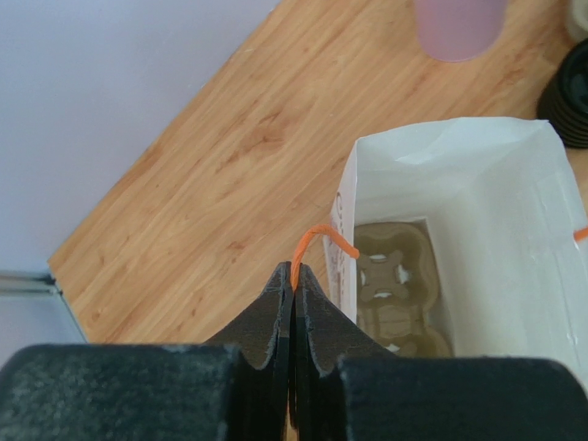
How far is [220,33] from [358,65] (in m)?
0.210

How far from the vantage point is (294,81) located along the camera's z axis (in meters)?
0.579

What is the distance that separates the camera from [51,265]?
27.06 inches

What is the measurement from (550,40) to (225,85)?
43.9 centimetres

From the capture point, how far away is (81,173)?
608mm

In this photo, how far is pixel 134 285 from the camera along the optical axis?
61.6 cm

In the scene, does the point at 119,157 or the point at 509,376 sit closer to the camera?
the point at 509,376

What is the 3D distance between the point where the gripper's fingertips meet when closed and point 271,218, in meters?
0.405

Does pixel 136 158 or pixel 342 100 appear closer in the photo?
pixel 342 100

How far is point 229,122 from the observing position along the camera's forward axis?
23.86 inches

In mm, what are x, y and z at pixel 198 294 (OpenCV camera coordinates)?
(-138, 106, 573)

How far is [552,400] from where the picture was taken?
0.030 meters

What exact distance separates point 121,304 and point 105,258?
0.273 ft

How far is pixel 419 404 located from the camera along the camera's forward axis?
0.098 feet

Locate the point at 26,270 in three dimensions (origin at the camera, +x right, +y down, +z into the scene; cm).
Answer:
(-46.1, 8.6, 68.0)

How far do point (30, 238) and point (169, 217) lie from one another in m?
0.235

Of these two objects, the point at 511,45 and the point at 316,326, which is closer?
the point at 316,326

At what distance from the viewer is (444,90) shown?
49.8 centimetres

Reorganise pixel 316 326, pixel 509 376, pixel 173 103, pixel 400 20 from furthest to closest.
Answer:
pixel 173 103 → pixel 400 20 → pixel 316 326 → pixel 509 376

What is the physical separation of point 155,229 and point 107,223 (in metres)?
0.100

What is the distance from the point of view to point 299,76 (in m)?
0.577

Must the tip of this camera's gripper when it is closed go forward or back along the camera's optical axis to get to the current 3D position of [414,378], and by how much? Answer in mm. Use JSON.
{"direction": "back", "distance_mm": 118}

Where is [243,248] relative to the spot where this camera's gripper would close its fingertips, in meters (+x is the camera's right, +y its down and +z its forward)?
(-0.071, 0.019, 0.411)

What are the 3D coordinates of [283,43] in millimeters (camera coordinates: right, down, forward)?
(-16, -265, 596)

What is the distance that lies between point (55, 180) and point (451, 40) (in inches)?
22.55

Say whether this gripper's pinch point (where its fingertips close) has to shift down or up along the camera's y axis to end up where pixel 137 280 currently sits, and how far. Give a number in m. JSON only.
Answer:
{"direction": "down", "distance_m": 0.072}

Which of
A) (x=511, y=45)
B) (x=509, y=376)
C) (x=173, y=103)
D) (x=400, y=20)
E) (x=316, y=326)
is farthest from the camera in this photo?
(x=173, y=103)
